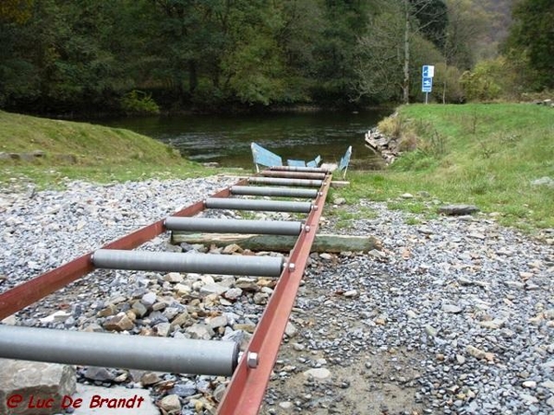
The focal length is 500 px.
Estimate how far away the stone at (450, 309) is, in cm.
338.1
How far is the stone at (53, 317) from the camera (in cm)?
310.4
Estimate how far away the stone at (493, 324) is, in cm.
315.4
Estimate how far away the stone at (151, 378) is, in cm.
242.6
